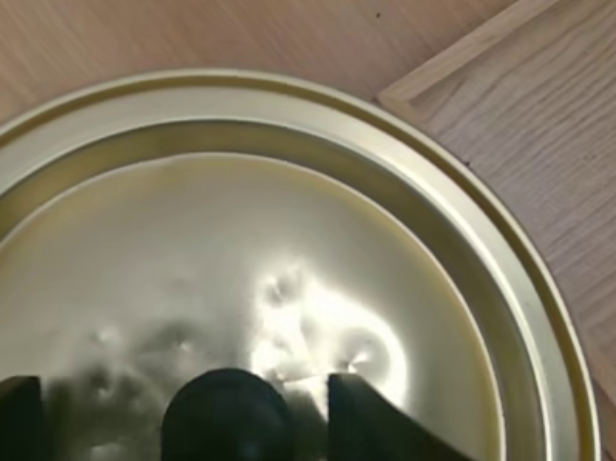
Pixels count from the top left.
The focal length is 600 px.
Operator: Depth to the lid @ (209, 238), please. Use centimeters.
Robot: Roughly 13.7 cm
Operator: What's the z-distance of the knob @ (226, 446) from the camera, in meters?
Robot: Roughly 0.107 m
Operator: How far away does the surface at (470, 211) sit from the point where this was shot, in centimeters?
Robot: Roughly 14.7 cm
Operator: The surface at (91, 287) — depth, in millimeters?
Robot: Roughly 130 mm
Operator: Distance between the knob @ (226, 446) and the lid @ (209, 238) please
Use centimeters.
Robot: Roughly 4.9 cm
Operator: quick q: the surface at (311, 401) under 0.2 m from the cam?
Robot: Yes
